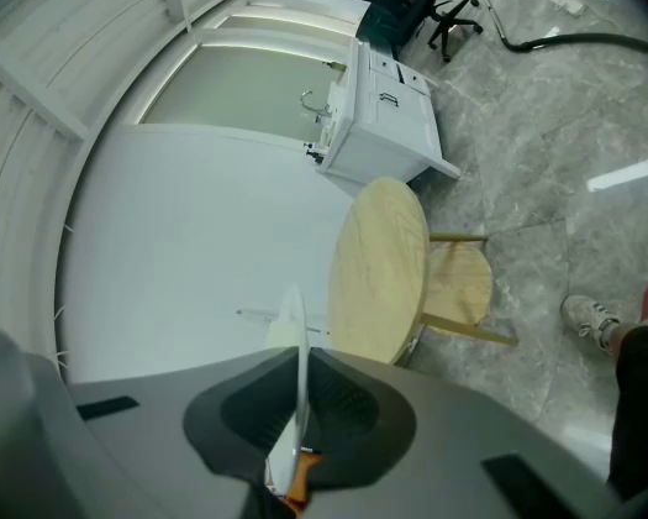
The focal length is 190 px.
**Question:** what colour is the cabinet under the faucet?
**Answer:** The cabinet is white.

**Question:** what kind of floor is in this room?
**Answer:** It's a grey, marble-look tiled floor.

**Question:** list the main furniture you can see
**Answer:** round two-tier table, sink cabinet, wheeled office chair

**Question:** whether pixel (326, 251) is farther from the viewer than the table located at (380, 270)
Return a boolean.
**Answer:** True

